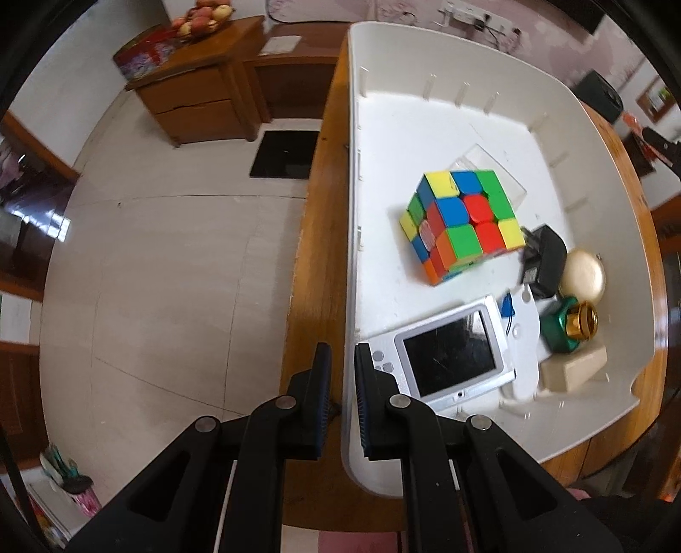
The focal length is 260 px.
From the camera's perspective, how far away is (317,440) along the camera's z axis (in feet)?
0.216

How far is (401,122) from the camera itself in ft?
0.701

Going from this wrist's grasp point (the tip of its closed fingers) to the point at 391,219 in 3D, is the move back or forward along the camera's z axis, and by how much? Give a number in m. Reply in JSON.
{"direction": "forward", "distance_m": 0.060}

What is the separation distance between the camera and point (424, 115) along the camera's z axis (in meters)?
0.217

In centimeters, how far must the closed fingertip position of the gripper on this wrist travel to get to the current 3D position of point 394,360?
3.7

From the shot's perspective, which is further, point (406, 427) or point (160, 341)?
point (160, 341)

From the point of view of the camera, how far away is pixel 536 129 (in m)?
0.215

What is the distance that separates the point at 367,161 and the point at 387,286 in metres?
0.107

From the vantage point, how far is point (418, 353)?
145 millimetres

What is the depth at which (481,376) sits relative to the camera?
134mm

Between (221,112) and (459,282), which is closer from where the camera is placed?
(459,282)

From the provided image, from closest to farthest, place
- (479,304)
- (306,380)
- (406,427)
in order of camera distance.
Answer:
(406,427)
(306,380)
(479,304)

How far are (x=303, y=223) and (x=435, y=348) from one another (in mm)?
128

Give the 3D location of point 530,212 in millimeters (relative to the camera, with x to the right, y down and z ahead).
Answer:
(183, -70, 198)

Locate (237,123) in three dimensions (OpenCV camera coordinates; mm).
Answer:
(-437, -677, 881)

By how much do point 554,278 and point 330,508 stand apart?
25.3cm

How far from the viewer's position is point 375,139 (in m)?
0.207

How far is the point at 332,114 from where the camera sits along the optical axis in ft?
0.720

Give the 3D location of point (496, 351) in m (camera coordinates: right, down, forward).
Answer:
(0.094, 0.040, 0.134)

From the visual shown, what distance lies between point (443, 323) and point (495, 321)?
0.034 m

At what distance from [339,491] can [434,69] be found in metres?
0.382

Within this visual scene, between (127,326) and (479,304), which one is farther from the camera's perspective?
(127,326)

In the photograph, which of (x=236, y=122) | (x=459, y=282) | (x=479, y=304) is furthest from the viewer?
(x=236, y=122)

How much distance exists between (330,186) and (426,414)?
17.9 centimetres

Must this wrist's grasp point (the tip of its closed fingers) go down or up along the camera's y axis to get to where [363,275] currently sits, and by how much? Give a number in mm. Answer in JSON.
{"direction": "up", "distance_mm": 41}

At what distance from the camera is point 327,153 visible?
0.207 metres

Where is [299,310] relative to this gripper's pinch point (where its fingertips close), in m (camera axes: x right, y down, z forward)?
(-0.029, -0.017, 0.047)
